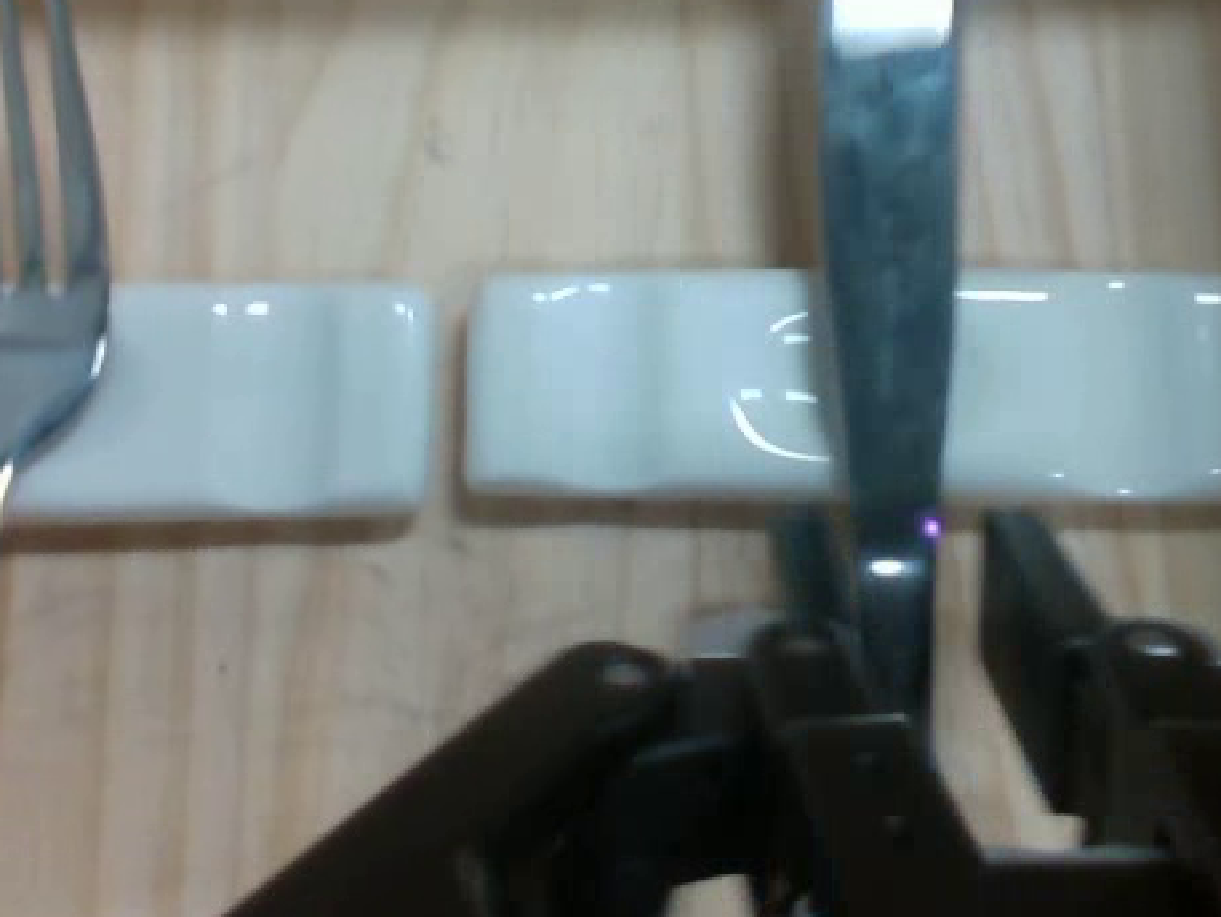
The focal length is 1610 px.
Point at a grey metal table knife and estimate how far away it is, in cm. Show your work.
Location: (889, 43)
Opposite edges: (824, 220), (954, 229)
Span in pixels = sqrt((954 - 824)**2 + (229 - 220)**2) = 130 px
Real span ~ 1.8 cm
Distance from the camera = focal length * real span / span in pixels = 1610 * 1.8 / 130 = 22.3 cm
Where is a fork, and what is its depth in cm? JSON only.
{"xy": [1, 355], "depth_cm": 22.5}
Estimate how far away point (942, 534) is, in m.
0.23
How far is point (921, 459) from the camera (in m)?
0.22
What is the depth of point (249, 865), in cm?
22.3
